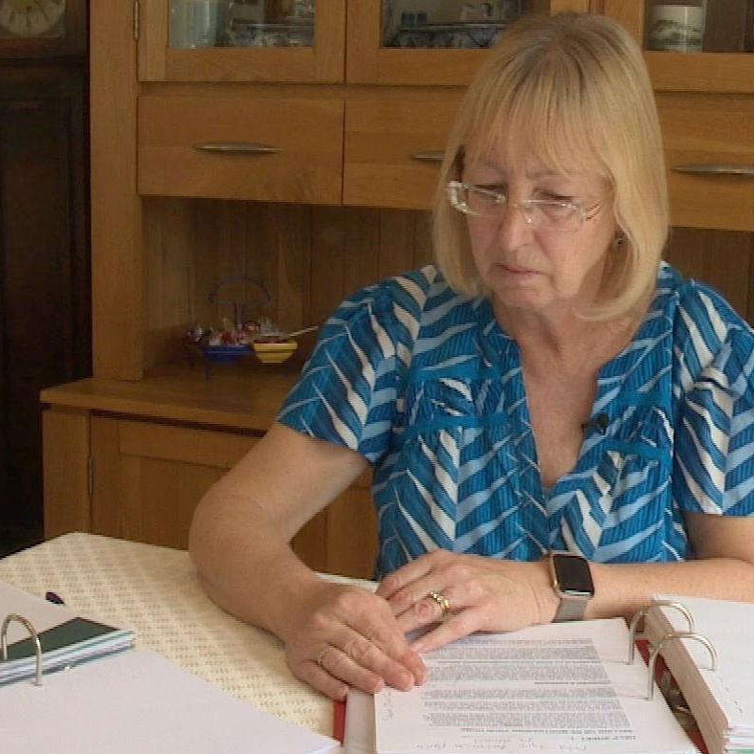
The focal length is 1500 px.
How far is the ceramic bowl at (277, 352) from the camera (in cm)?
279.7
